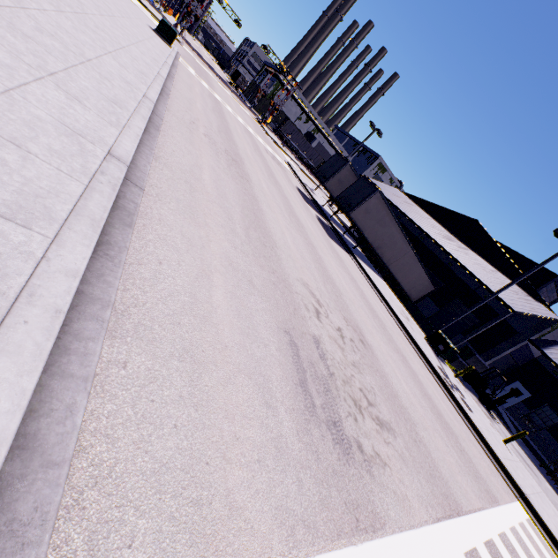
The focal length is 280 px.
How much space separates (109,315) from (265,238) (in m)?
6.10

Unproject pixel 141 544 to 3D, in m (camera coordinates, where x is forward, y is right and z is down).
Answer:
(1.98, -0.96, 1.85)

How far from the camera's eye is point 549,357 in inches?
846

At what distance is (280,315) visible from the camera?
19.4 feet

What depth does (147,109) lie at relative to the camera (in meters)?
7.49

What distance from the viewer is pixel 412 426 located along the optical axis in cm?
731

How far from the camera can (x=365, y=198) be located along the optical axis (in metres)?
20.5

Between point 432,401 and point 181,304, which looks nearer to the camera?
point 181,304

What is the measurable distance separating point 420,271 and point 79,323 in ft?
95.8

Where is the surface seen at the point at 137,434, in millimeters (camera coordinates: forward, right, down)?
(2412, -1205, 1326)

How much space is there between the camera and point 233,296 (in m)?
5.05

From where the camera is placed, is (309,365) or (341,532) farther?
(309,365)

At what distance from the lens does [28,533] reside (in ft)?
5.25

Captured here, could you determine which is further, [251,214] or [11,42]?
[251,214]

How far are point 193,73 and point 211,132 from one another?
1642cm

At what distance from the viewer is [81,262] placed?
2.78 meters

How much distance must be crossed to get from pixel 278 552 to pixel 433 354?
17398 mm

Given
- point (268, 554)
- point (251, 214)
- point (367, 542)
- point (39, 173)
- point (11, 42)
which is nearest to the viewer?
point (268, 554)

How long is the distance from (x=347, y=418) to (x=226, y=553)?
3304 millimetres

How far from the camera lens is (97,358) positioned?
2517 mm

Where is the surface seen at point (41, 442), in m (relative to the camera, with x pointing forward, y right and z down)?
(1.88, -1.58, 1.09)

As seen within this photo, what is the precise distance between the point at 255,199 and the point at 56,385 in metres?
9.74

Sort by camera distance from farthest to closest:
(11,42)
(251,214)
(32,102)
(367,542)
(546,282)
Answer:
(546,282) > (251,214) > (11,42) > (32,102) > (367,542)
